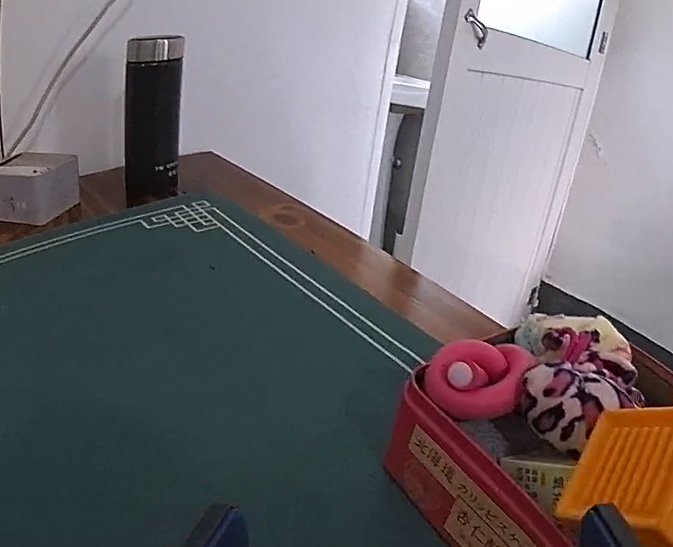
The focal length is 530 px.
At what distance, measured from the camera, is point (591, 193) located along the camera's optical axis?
1.511 metres

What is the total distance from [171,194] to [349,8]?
0.459 metres

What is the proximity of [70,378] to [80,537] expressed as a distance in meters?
0.127

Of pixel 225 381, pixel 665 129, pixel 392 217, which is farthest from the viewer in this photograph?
pixel 665 129

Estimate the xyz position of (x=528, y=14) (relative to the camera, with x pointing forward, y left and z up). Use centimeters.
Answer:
(104.2, -40.3, 60.8)

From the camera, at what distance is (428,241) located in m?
1.067

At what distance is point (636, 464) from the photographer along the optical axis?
15.7cm

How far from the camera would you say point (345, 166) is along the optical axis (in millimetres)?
988

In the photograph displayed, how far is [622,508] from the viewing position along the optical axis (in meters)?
0.147

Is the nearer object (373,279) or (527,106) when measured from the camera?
(373,279)

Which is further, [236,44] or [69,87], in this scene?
[236,44]

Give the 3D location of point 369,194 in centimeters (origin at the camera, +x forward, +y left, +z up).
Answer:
(106.4, -6.5, 16.1)

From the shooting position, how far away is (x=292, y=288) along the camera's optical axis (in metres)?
0.440

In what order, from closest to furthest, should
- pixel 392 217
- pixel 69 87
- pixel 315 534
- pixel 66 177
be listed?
pixel 315 534 → pixel 66 177 → pixel 69 87 → pixel 392 217

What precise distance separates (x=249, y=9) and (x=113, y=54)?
21.3 cm

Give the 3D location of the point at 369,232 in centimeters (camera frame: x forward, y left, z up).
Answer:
(111.3, -6.9, 8.6)

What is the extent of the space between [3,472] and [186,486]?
0.374 ft

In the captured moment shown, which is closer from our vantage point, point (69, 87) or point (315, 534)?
point (315, 534)

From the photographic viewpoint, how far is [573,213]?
157.8cm

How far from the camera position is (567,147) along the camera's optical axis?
4.689 ft

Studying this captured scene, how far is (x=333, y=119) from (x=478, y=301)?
709 mm

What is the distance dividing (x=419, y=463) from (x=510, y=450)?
4.6 centimetres

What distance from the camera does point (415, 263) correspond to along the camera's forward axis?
1062mm
